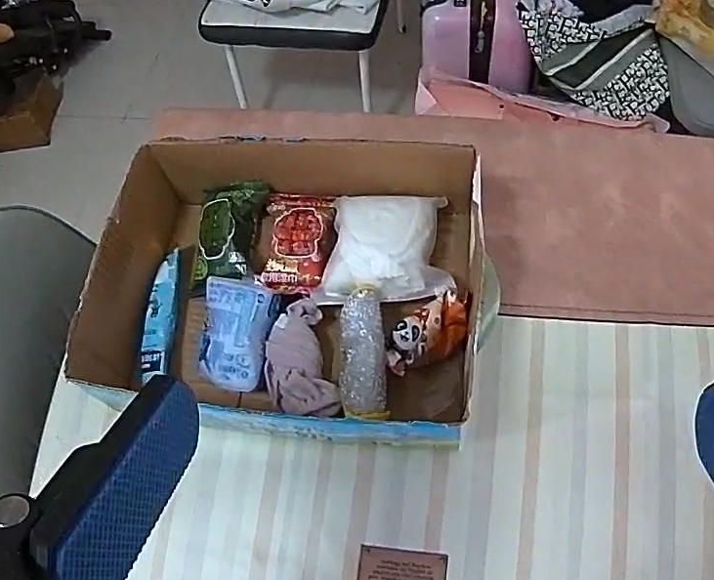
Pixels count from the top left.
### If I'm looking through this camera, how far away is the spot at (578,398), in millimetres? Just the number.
508

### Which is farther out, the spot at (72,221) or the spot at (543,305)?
spot at (72,221)

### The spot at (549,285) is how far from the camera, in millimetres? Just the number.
558

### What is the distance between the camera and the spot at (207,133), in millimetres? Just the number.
699

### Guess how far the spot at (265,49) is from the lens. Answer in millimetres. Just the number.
1752

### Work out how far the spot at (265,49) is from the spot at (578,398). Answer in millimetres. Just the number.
1577

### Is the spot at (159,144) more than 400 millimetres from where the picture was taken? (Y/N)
Y

